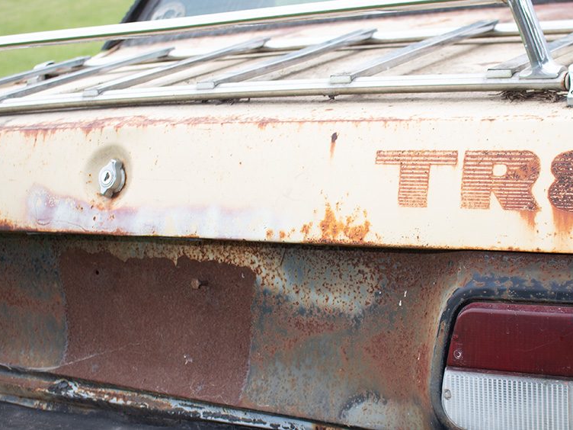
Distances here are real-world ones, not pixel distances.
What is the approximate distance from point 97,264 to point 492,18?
1.21 meters

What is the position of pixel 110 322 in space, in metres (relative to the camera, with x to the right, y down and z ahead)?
(-0.38, 0.23, 1.92)

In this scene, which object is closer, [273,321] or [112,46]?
[273,321]

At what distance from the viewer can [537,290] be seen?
1387mm

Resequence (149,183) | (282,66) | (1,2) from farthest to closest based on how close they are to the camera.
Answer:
(1,2) → (282,66) → (149,183)

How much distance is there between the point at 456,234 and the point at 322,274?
1.16ft

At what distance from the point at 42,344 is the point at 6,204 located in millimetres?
382

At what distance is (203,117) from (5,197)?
0.46 metres

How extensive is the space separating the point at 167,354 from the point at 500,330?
29.5 inches

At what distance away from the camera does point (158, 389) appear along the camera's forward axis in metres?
1.87

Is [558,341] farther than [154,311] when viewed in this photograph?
No

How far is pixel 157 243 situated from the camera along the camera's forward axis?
181 centimetres

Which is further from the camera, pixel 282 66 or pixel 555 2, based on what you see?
pixel 555 2

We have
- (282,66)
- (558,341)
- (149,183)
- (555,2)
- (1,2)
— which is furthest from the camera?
(1,2)

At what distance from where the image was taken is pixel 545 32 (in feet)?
6.98

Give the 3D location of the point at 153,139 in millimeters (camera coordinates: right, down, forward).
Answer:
(-247, -141, 1668)

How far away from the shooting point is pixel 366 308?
1.63 meters

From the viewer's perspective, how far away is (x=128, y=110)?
1.86 metres

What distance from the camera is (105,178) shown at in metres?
1.69

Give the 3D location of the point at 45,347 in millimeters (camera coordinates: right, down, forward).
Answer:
(-544, 299, 2043)

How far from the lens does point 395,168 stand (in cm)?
143

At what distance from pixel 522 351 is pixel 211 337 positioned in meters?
0.66

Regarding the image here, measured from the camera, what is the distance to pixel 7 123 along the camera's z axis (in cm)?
196
